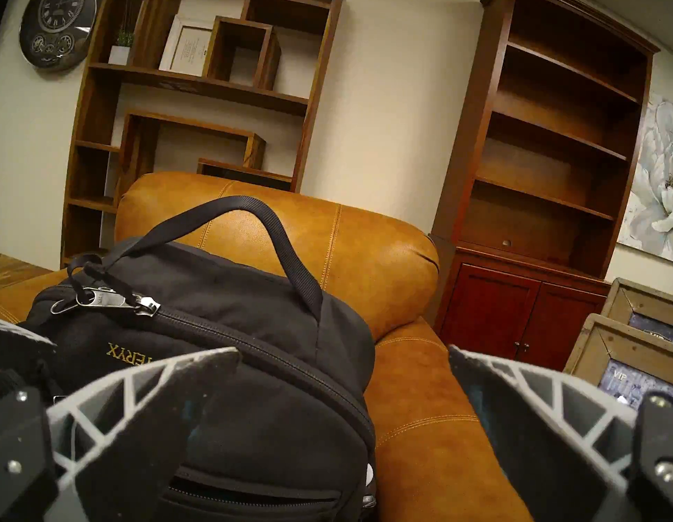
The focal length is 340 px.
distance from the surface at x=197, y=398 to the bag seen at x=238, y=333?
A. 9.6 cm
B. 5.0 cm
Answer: A
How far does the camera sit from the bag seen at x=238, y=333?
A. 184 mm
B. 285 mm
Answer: A
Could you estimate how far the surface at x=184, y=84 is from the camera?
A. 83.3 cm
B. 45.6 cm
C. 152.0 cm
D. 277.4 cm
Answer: C
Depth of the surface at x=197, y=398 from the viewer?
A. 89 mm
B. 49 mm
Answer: A
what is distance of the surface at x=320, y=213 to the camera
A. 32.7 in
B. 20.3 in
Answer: A
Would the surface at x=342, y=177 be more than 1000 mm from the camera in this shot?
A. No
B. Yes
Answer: B
